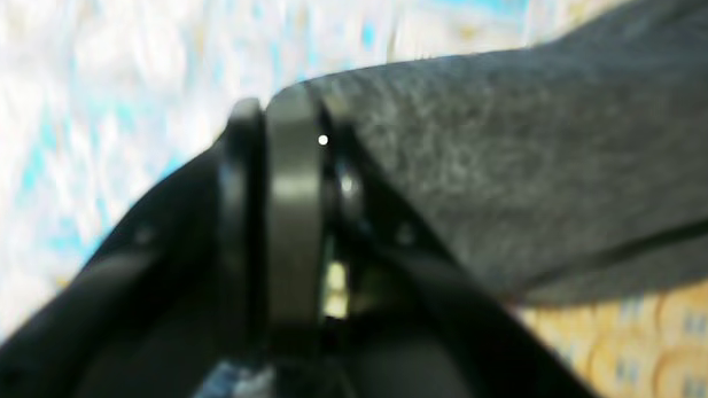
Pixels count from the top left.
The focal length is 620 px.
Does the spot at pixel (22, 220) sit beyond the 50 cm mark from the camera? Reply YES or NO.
NO
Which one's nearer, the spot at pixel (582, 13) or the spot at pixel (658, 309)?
The spot at pixel (658, 309)
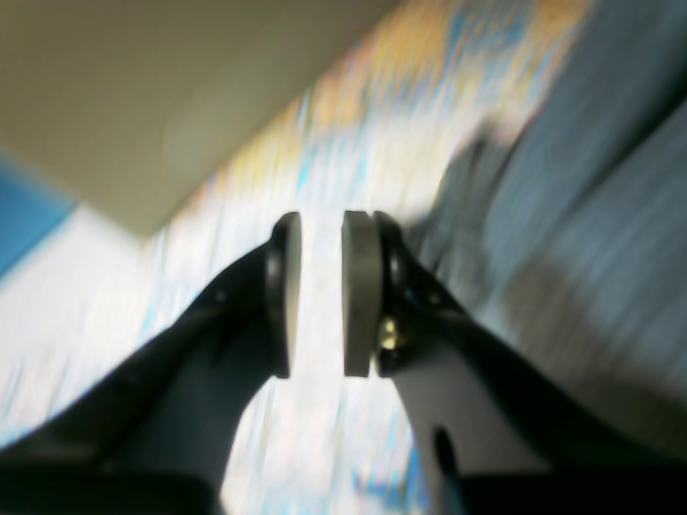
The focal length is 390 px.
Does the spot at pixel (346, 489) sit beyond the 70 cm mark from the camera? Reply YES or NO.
NO
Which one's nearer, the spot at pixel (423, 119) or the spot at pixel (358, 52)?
The spot at pixel (423, 119)
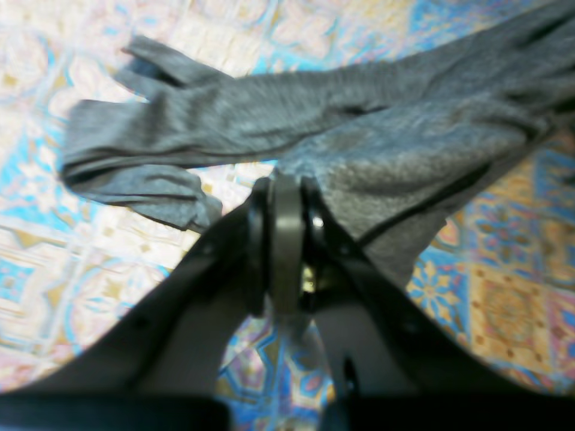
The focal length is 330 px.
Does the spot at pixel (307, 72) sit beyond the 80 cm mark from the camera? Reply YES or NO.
NO
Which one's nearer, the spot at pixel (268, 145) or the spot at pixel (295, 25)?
The spot at pixel (268, 145)
